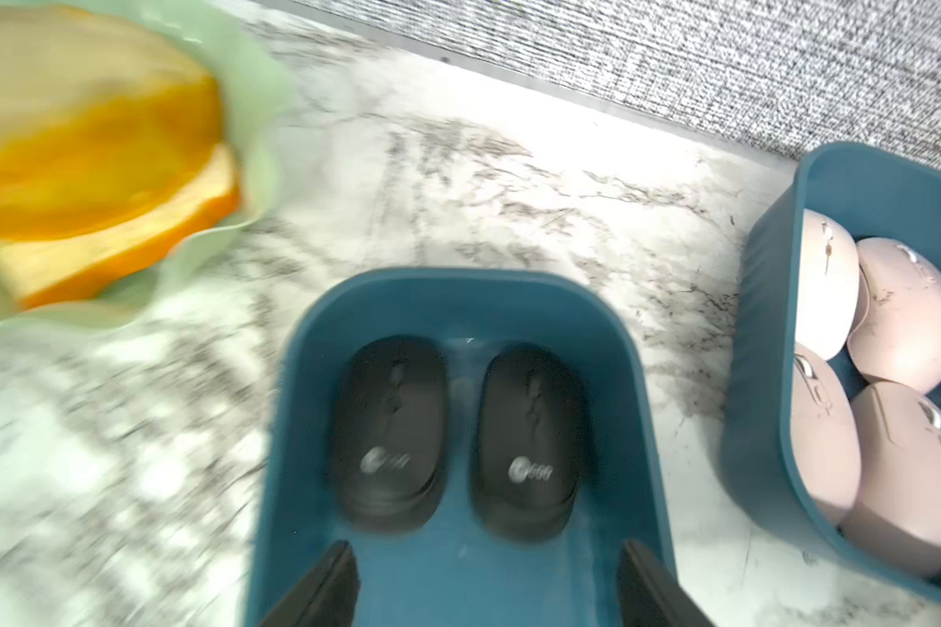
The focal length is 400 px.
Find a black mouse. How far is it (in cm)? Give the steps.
Location: (388, 426)
Endpoints: (332, 432), (444, 436)
Size in pixels = sqrt((444 - 332)^2 + (436 - 432)^2) = 112 px
Physical size ≈ 5.3 cm
Distance from the camera = focal length * physical size / size in pixels = 400 * 5.3 / 112 = 18.9 cm
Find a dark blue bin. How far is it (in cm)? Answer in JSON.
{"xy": [487, 621], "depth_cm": 20.1}
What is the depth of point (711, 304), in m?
0.289
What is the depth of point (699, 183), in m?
0.337
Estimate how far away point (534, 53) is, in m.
0.336
